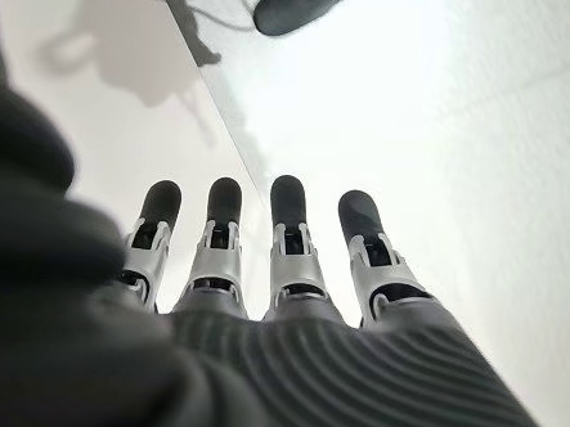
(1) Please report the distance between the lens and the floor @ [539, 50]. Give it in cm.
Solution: Roughly 49.8 centimetres
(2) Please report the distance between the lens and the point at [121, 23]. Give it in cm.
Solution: Roughly 27.3 centimetres
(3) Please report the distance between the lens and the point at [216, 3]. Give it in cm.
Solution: Roughly 46.0 centimetres
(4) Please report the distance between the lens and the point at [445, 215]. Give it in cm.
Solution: Roughly 57.9 centimetres
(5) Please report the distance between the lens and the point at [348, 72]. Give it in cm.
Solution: Roughly 50.0 centimetres
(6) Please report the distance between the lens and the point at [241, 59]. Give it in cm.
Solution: Roughly 48.8 centimetres
